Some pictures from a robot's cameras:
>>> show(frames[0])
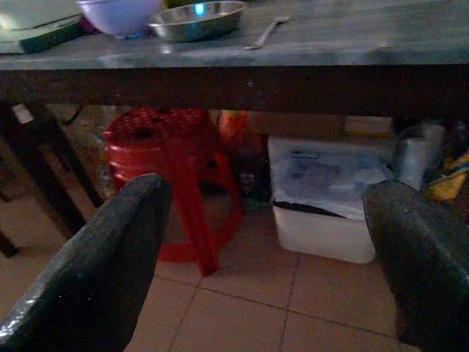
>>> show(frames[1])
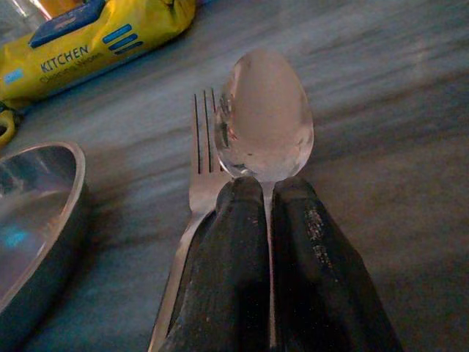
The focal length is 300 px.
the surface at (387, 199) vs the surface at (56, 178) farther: The surface at (56, 178)
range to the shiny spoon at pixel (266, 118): 13.0 cm
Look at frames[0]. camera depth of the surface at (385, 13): 42.0 cm
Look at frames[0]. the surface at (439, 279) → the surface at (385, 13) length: 46.8 cm
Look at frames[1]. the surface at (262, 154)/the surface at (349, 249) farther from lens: The surface at (262, 154)
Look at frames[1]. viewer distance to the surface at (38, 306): 11.8 cm
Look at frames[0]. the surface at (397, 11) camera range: 41.7 cm
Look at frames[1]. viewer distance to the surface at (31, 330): 12.0 cm
